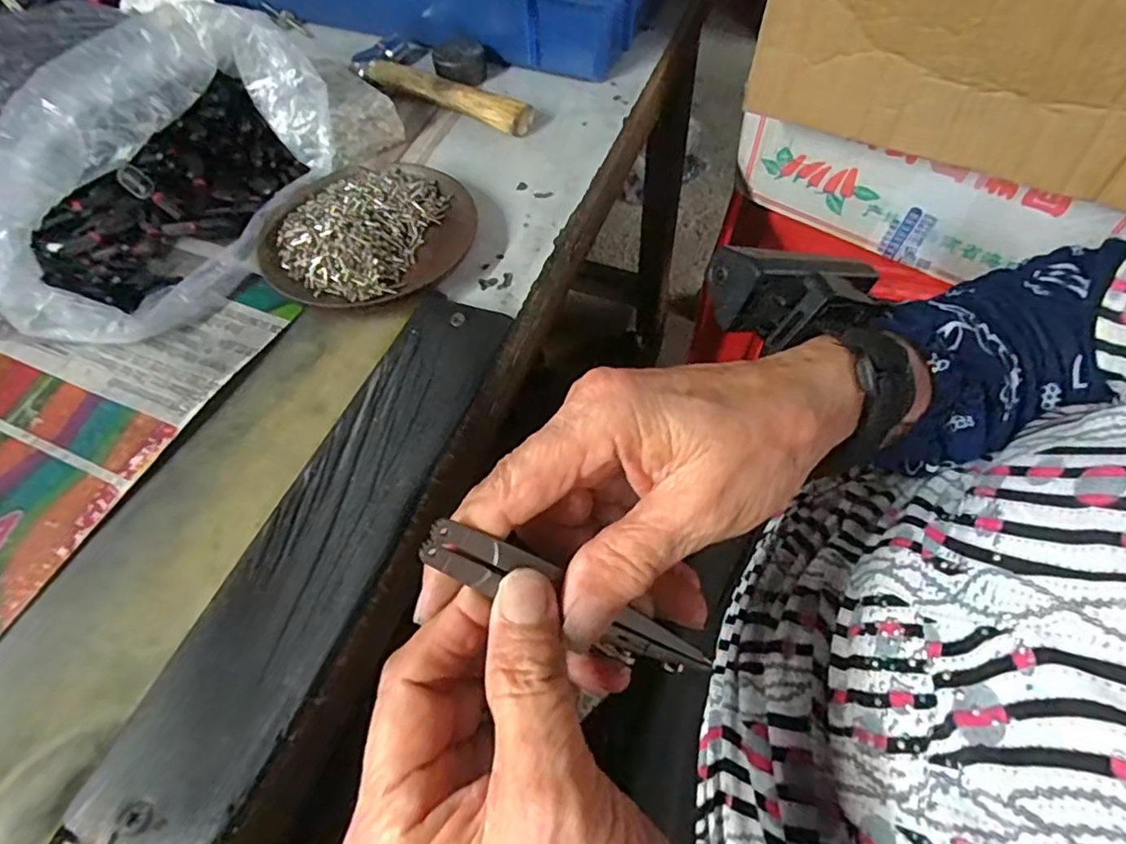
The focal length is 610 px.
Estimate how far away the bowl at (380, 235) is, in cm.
33.5
